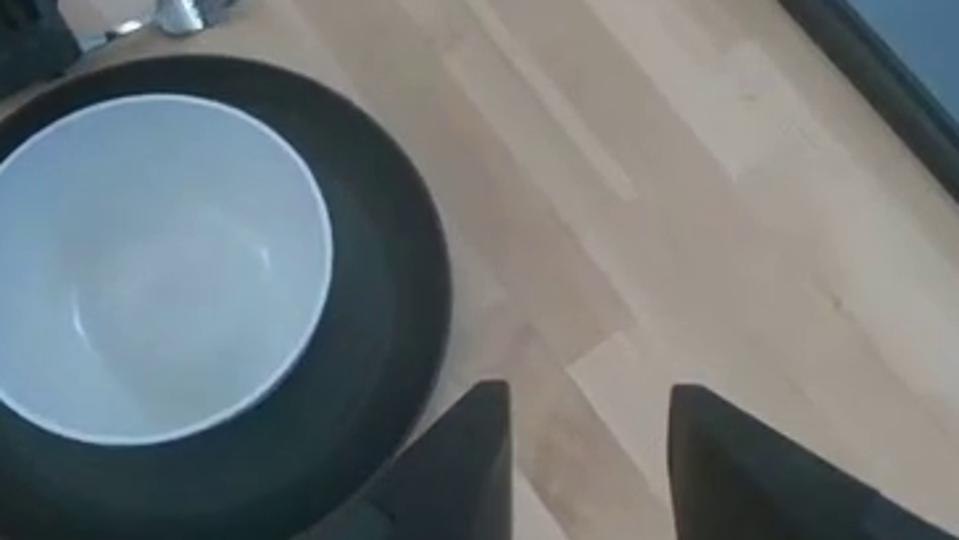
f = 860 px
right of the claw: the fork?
no
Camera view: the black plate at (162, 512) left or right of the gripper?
left
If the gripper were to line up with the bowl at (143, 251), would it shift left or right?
left
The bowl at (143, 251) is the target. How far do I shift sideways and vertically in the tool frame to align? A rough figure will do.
left: 19 cm / down: 7 cm
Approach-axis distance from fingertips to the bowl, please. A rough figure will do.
29 cm
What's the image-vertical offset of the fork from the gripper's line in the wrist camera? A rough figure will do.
up: 4 cm
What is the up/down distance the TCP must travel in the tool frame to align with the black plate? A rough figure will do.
down: 16 cm
